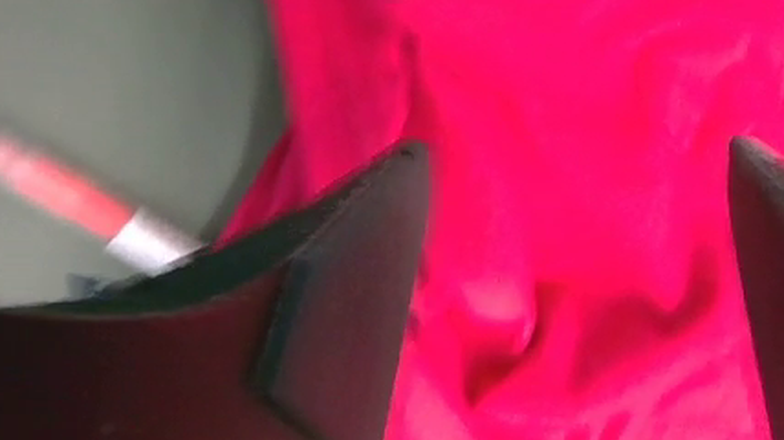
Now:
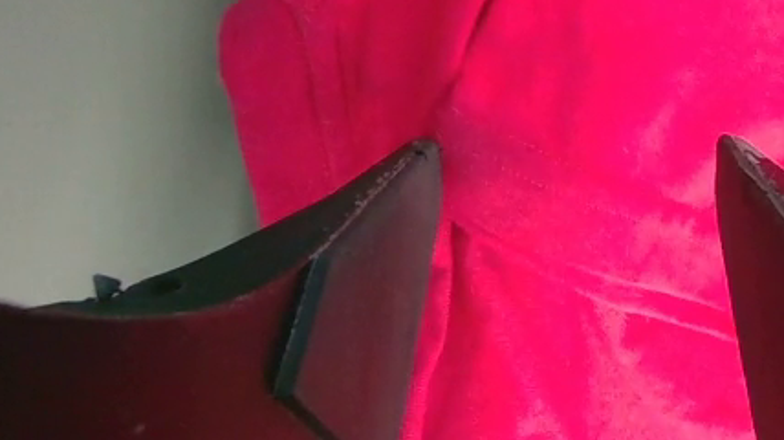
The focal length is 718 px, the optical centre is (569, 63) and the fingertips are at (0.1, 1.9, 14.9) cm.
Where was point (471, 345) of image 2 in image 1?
[426, 127]
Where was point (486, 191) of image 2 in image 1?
[428, 14]
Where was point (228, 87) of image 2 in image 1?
out of view
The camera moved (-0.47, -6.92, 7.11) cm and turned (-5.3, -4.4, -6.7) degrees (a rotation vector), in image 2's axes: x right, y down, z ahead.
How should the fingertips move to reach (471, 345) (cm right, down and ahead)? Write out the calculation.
Same point in image 1: (426, 127)
Lens distortion: small
Corrected for the turn = (426, 127) rotated by (5.3, 4.4, 6.7) degrees = (480, 47)
Shift in y = 47 - 345 = -298 px
Pixels from centre = 47 - 63 = -16 px
Depth = (focal length × move down - pixels from centre × move ahead) / shift = (718 × (-6.92) - (-16) × 7.11) / (-298) = (-4968.56 - (-113.76)) / (-298) = -4854.8 / (-298) = 16.3 cm
Right of the camera = (x - centre x) × depth / focal length = (471 - 569) × 16.3 / 718 = -2.2 cm
Down from the camera = (y - centre y) × depth / focal length = (345 - 63) × 16.3 / 718 = 6.4 cm
From the fingertips = (right, down, depth) - fingertips = (-2.2, 6.4, 16.3) - (0.1, 1.9, 14.9) = (-2.3, 4.5, 1.4) cm
Between the fingers? no
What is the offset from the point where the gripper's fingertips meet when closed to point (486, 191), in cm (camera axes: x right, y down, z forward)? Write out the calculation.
Same point in image 1: (428, 14)
Lens distortion: small
Corrected for the turn = (428, 14) rotated by (5.3, 4.4, 6.7) degrees = (494, -65)
Shift in y = -65 - 191 = -256 px
Pixels from centre = -65 - 63 = -128 px
Depth = (focal length × move down - pixels from centre × move ahead) / shift = (718 × (-6.92) - (-128) × 7.11) / (-256) = (-4968.56 - (-910.08)) / (-256) = -4058.48 / (-256) = 15.9 cm
Right of the camera = (x - centre x) × depth / focal length = (486 - 569) × 15.9 / 718 = -1.8 cm
Down from the camera = (y - centre y) × depth / focal length = (191 - 63) × 15.9 / 718 = 2.8 cm
From the fingertips = (right, down, depth) - fingertips = (-1.8, 2.8, 15.9) - (0.1, 1.9, 14.9) = (-1.9, 0.9, 1.0) cm
Between the fingers? maybe
